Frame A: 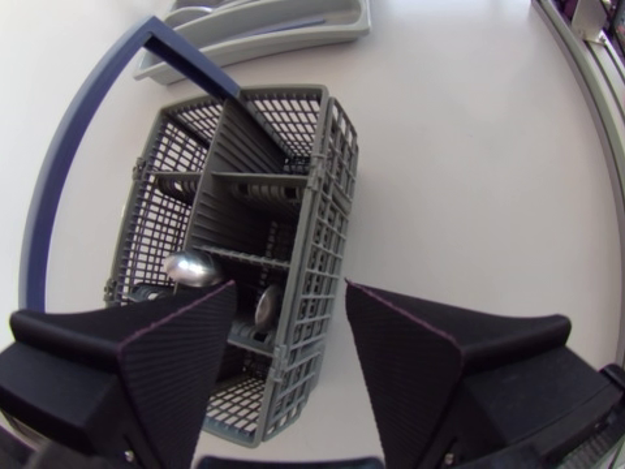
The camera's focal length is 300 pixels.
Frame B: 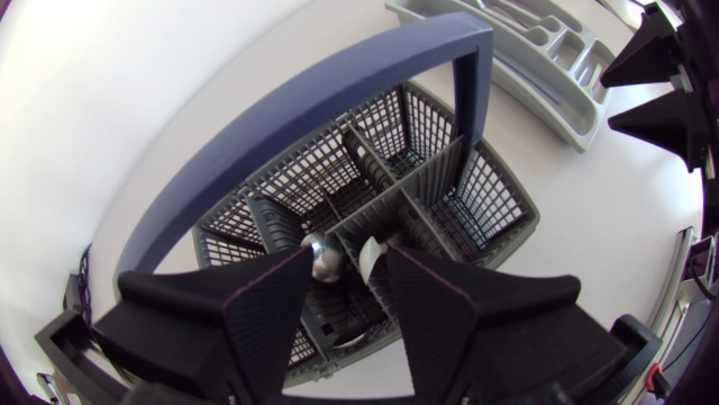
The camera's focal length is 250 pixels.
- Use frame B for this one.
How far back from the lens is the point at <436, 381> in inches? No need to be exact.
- 2in.
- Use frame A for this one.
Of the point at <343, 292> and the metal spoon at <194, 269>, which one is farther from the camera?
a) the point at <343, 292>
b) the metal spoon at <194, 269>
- a
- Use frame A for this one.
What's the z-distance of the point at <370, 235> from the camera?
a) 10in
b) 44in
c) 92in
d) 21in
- a
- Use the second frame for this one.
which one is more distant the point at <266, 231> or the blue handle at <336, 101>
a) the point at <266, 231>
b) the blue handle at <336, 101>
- a
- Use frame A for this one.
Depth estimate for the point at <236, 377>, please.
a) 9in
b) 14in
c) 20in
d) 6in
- a
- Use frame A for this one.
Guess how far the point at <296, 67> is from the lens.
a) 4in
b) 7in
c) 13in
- c
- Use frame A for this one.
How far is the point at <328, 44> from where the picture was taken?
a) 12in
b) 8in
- a
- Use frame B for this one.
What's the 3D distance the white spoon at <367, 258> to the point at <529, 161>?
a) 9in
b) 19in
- a
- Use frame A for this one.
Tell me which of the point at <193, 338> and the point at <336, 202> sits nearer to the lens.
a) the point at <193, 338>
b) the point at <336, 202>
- a
